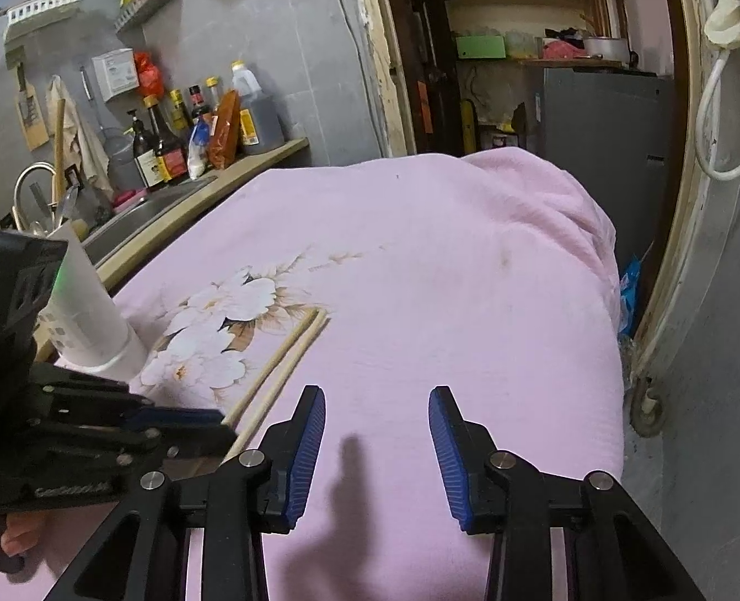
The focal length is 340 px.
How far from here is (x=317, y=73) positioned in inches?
25.86

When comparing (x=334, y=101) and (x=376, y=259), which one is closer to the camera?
(x=376, y=259)

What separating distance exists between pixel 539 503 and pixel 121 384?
218mm

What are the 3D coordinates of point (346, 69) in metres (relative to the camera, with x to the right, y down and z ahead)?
(-0.053, -0.519, 0.632)

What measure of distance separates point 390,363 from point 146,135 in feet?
3.24

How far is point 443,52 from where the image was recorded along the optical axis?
1174 mm

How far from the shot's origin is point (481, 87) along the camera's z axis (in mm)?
1578

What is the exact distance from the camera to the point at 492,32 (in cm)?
129.6

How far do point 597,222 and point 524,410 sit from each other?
0.713 ft

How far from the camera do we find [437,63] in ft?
3.76

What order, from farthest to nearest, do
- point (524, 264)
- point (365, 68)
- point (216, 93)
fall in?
point (216, 93) → point (365, 68) → point (524, 264)

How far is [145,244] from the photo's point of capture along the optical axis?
1.472 feet

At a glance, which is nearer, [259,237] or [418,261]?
[418,261]

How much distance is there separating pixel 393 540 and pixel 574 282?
7.25 inches

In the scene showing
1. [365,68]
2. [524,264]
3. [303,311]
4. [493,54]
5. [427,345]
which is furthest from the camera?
[493,54]

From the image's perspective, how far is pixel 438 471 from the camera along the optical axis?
0.419 ft

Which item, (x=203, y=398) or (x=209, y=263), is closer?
(x=203, y=398)

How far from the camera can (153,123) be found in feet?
2.21

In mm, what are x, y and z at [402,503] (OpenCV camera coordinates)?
(13, 83, 120)

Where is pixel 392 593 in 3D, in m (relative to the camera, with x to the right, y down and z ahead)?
(0.008, 0.109, 0.091)

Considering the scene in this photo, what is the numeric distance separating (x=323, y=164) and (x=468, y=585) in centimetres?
87.5

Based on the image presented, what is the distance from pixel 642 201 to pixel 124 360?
4.267 feet

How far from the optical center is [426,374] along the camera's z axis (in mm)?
171
